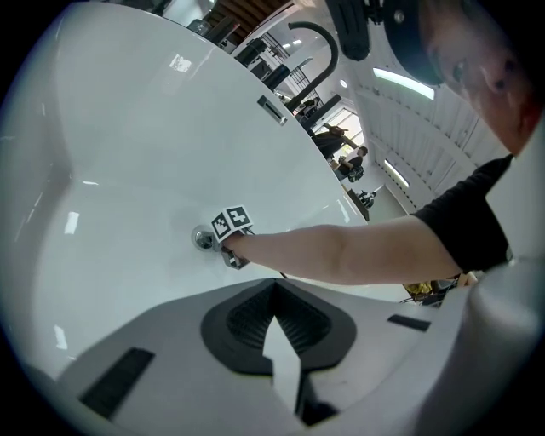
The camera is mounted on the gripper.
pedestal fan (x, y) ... not visible
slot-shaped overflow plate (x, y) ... [273, 111]
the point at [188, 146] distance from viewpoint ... 25.7 centimetres
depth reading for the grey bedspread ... not in the image
